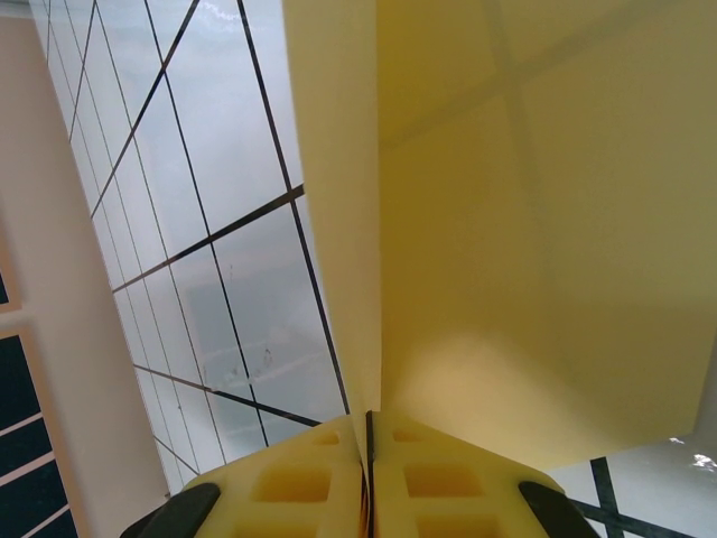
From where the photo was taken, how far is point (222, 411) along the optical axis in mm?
317

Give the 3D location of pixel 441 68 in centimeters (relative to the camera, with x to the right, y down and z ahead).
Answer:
(2.0, -4.8, 10.3)

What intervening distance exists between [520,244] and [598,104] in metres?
0.031

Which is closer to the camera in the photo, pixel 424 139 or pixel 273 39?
pixel 424 139

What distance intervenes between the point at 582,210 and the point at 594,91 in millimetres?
22

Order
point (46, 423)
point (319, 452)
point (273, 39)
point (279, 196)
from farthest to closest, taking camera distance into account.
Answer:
point (46, 423)
point (279, 196)
point (273, 39)
point (319, 452)

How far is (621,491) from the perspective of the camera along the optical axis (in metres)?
0.096

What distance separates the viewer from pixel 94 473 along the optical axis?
22.95 inches

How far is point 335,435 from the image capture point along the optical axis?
79 millimetres

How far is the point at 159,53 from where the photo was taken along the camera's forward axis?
0.811 ft

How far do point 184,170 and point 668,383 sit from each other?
25.3 centimetres

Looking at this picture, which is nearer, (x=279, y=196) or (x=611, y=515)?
(x=611, y=515)

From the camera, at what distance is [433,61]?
104 mm

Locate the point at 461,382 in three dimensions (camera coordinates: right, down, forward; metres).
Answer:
(0.028, 0.030, 0.121)

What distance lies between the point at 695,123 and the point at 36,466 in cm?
71.4

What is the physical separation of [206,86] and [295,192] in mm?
85

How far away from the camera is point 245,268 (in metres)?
0.224

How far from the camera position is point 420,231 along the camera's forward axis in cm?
12.0

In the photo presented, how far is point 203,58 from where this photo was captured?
0.206 meters

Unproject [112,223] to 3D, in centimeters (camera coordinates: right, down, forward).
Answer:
(-26.3, -5.4, 47.1)

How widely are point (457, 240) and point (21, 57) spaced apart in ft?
2.369

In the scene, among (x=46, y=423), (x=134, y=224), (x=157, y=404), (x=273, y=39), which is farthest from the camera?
(x=46, y=423)
